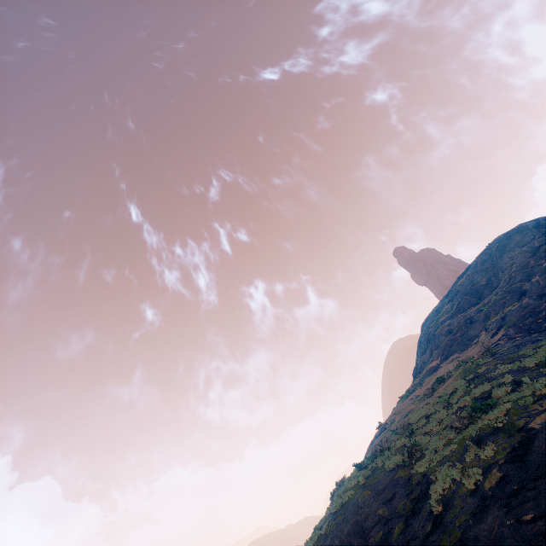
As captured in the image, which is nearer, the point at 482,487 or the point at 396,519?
the point at 482,487

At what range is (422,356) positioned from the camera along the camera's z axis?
42594 millimetres

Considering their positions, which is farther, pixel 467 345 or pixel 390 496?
pixel 467 345

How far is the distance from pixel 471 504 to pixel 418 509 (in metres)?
2.65

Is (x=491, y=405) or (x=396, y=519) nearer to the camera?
(x=396, y=519)

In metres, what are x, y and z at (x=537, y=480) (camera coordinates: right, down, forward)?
(7.64, 5.99, 7.87)

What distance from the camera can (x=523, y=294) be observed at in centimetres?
2798

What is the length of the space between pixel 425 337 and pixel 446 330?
434 inches

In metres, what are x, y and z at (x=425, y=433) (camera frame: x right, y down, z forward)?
(8.55, 9.03, 15.33)

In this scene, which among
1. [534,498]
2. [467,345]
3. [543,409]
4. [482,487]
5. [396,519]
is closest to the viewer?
[534,498]

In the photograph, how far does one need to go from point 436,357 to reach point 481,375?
1878 centimetres

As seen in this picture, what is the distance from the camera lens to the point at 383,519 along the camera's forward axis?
11453mm

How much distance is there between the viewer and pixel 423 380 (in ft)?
104

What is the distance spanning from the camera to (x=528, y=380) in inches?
501

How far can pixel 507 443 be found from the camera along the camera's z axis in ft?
31.8

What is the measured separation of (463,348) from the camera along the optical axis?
30.2m

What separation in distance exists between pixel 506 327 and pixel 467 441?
784 inches

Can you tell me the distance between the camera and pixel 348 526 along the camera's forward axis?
41.2ft

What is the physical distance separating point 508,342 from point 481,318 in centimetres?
1061

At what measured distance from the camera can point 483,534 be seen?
768cm

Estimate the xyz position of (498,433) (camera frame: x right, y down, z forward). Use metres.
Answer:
(8.70, 6.20, 10.52)

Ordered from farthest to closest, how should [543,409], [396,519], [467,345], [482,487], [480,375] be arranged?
[467,345], [480,375], [396,519], [543,409], [482,487]

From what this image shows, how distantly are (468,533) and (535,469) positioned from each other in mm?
2754
